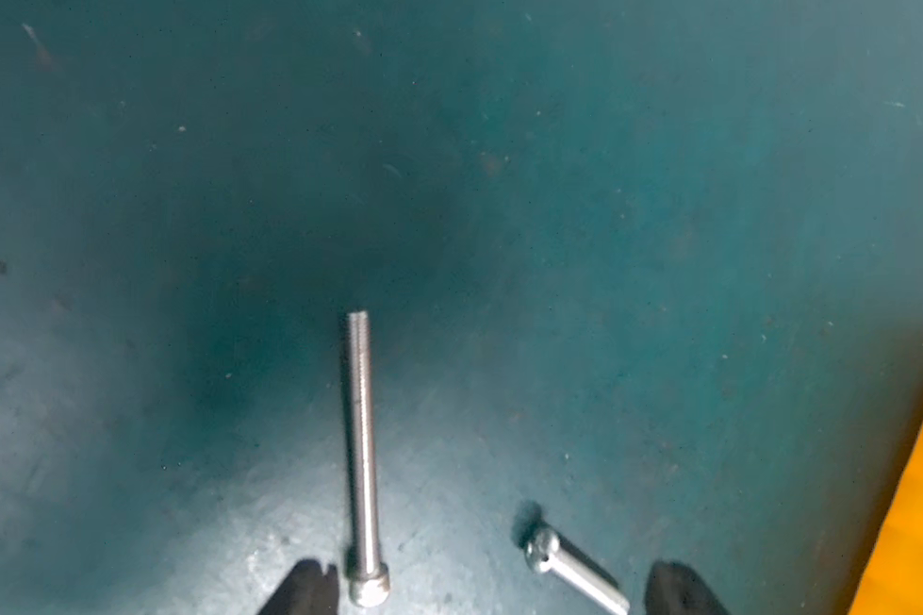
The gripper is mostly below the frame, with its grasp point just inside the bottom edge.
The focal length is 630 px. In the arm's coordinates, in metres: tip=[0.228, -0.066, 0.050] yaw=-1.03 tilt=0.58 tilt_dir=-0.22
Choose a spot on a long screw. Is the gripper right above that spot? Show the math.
Long screw: at (361, 450)
Spot straight below the gripper: (416, 492)
Gap right in the picture ~ -0.012 m
Gap up in the picture ~ 0.011 m
Picture right, in the arm's axes = (cos(yaw), sin(yaw)) = (cos(-1.03), sin(-1.03)) = (0.515, -0.857)
Picture up, in the arm's axes = (-sin(yaw), cos(yaw)) = (0.857, 0.515)
Move = gap right * picture right + gap up * picture up = -0.012 * (0.515, -0.857) + 0.011 * (0.857, 0.515) = (0.003, 0.016) m
New position = tip + move = (0.228, -0.066) + (0.003, 0.016) = (0.231, -0.050) m
Distance to move = sqrt(0.003**2 + 0.016**2) = 0.016 m
Lined up (within 0.02 m)? 0.016 < 0.02, so yes
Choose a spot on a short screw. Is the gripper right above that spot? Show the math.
Short screw: at (576, 573)
Spot straight below the gripper: (416, 492)
Gap right in the picture ~ 0.037 m
Gap up in the picture ~ -0.024 m
Picture right, in the arm's axes = (cos(yaw), sin(yaw)) = (cos(-1.03), sin(-1.03)) = (0.515, -0.857)
Picture up, in the arm's axes = (-sin(yaw), cos(yaw)) = (0.857, 0.515)
Move = gap right * picture right + gap up * picture up = 0.037 * (0.515, -0.857) + (-0.024) * (0.857, 0.515) = (-0.002, -0.044) m
New position = tip + move = (0.228, -0.066) + (-0.002, -0.044) = (0.226, -0.110) m
Distance to move = sqrt((-0.002)**2 + (-0.044)**2) = 0.044 m
Lined up (within 0.02 m)? 0.044 >= 0.02, so no
